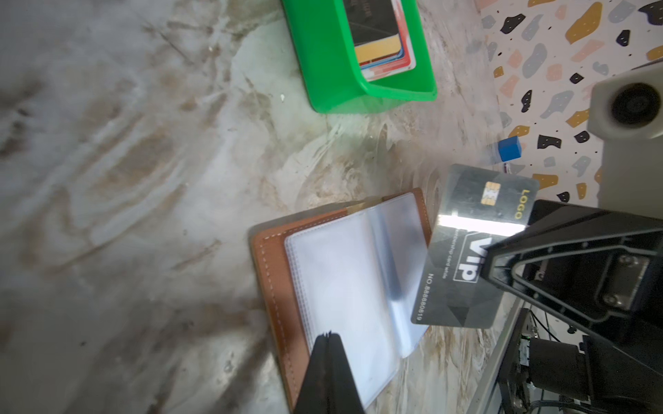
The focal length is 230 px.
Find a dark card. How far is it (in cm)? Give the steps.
Location: (455, 287)
Edges: (454, 326), (496, 171)
Apparent span = sqrt((496 - 454)^2 + (326 - 171)^2) = 161 px
True span: about 8.5 cm
Depth = focal length * true span / apparent span = 230 * 8.5 / 161 = 12.1 cm
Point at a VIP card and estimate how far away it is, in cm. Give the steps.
Location: (462, 251)
Edges: (454, 326), (495, 171)
Apparent span = sqrt((495 - 454)^2 + (326 - 171)^2) = 160 px
True span: about 8.5 cm
Depth = focal length * true span / apparent span = 230 * 8.5 / 160 = 12.2 cm
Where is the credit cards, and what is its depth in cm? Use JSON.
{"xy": [380, 46], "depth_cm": 13.2}
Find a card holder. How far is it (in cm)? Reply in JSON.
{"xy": [275, 278], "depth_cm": 10.4}
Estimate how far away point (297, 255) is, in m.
0.112
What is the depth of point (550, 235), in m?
0.128
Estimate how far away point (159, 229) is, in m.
0.081
